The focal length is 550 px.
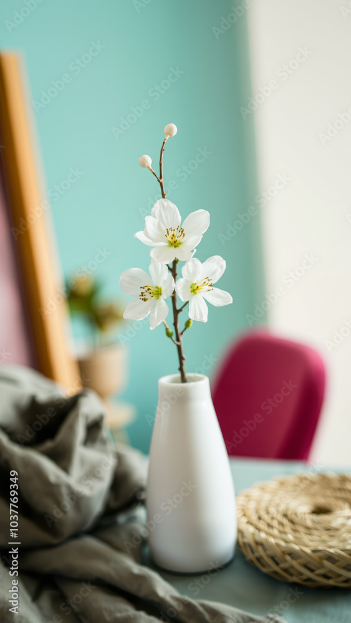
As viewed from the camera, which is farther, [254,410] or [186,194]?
[186,194]

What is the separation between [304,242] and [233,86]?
2.52 feet

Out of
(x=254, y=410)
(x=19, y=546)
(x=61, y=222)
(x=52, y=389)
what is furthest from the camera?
(x=61, y=222)

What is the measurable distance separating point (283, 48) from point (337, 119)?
15.9 inches

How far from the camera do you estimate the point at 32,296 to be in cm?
152

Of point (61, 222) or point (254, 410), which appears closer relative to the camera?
point (254, 410)

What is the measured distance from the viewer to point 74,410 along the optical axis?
78 centimetres

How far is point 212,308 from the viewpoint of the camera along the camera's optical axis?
2.44 meters

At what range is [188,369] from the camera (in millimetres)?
2545

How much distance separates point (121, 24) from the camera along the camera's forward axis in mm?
2178

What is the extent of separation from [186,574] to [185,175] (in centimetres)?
199

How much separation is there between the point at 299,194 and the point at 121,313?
1.03 m

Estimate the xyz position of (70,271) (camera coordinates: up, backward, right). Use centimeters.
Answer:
(15, -215, -41)

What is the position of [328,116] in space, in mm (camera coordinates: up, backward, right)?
(802, -2268, 629)

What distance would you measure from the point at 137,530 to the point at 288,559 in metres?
0.23

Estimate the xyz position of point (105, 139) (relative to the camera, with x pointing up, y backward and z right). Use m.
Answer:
(0.69, -2.20, -0.28)

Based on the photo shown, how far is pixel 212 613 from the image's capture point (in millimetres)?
560

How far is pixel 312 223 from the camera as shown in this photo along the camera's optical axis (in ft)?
7.89

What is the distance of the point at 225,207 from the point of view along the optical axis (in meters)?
2.53

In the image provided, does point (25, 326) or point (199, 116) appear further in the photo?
point (199, 116)

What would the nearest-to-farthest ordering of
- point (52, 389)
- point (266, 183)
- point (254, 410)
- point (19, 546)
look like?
1. point (19, 546)
2. point (52, 389)
3. point (254, 410)
4. point (266, 183)

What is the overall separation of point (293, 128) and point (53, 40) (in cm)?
104

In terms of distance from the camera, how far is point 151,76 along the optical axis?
7.50 feet
